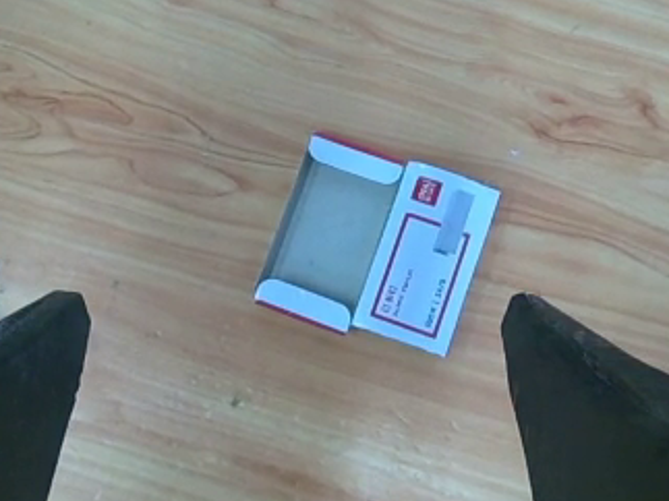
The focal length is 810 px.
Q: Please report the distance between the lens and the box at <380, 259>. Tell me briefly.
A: The depth at the box at <380, 259> is 314 millimeters.
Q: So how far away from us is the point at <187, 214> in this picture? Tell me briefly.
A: The depth at the point at <187, 214> is 325 millimeters.
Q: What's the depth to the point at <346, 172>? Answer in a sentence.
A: As far as I can tell, the point at <346, 172> is 323 millimeters from the camera.
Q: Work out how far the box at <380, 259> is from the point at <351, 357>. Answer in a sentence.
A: The straight-line distance between the box at <380, 259> and the point at <351, 357> is 41 millimeters.
